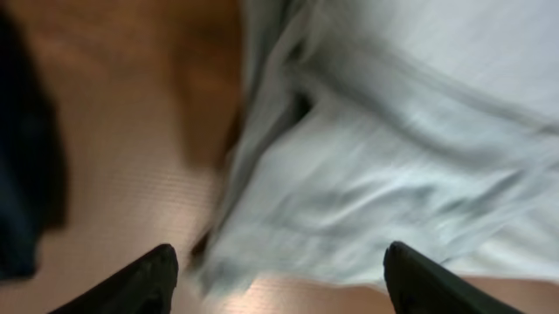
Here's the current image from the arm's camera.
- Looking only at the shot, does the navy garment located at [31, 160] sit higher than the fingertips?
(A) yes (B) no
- A
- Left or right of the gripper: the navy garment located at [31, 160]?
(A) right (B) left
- B
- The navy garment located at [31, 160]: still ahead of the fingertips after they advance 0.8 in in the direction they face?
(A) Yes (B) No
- A
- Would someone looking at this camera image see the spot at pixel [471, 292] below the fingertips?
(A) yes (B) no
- A
